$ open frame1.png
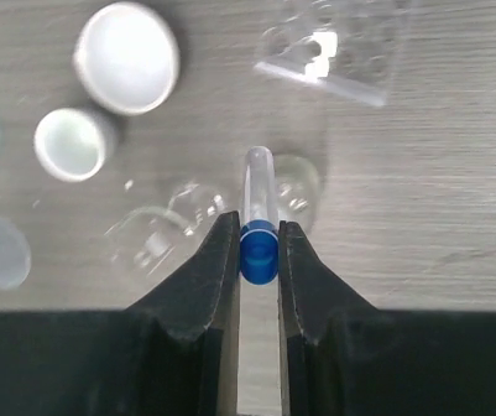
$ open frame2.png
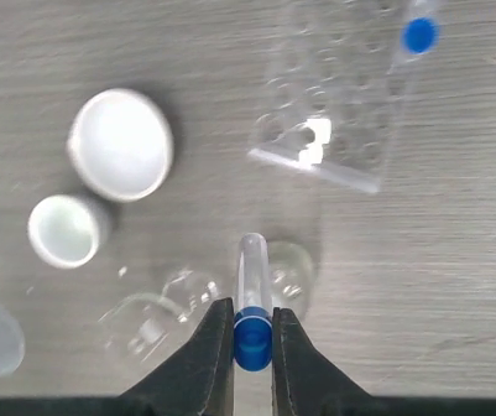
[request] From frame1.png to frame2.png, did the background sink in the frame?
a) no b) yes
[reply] b) yes
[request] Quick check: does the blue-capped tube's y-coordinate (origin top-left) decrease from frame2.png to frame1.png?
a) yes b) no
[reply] a) yes
